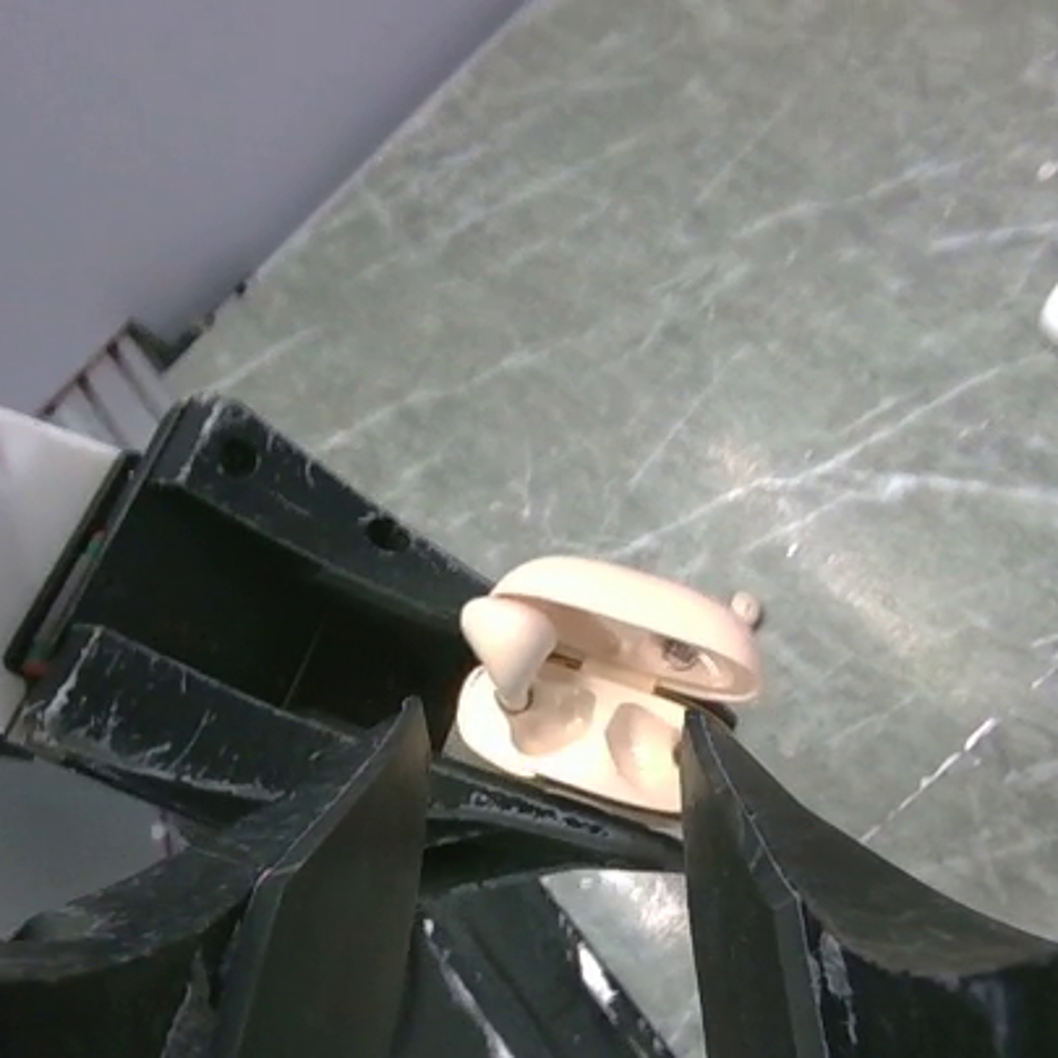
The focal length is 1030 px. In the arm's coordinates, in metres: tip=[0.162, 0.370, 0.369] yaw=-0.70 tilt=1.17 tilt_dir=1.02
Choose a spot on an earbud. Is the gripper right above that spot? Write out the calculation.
Earbud: at (510, 636)
Where the gripper would land: (637, 771)
Gap right in the image ≈ -0.017 m
Gap up in the image ≈ 0.022 m
Image right, in the arm's axes = (cos(yaw), sin(yaw)) = (cos(-0.70), sin(-0.70)) = (0.765, -0.644)
Image up, in the arm's axes = (-sin(yaw), cos(yaw)) = (0.644, 0.765)
Move = gap right × image right + gap up × image up = -0.017 × (0.765, -0.644) + 0.022 × (0.644, 0.765) = (0.001, 0.028) m
Goal = tip + move = (0.162, 0.370) + (0.001, 0.028) = (0.163, 0.398) m
Distance to move = √(0.001² + 0.028²) = 0.028 m
Lined up (within 0.02 m)? 0.028 ≥ 0.02, so no
